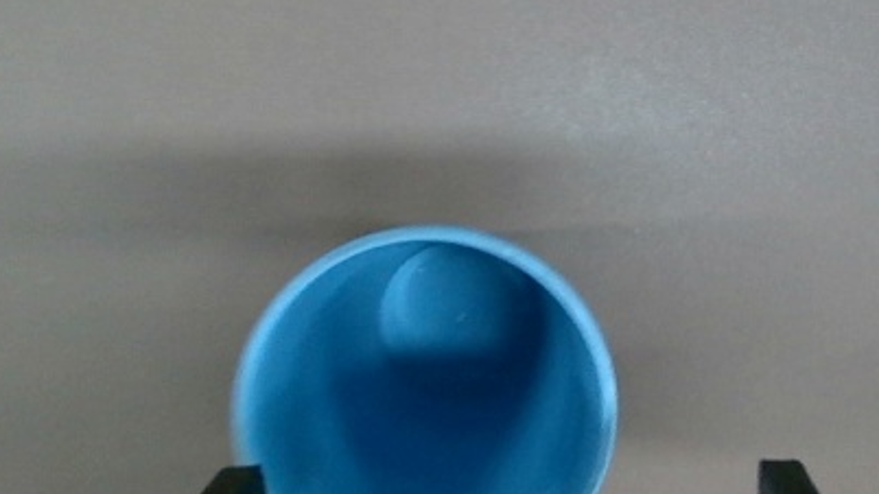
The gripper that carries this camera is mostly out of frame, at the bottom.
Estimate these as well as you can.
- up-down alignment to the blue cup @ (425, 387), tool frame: down: 23 mm
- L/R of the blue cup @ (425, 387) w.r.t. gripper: left
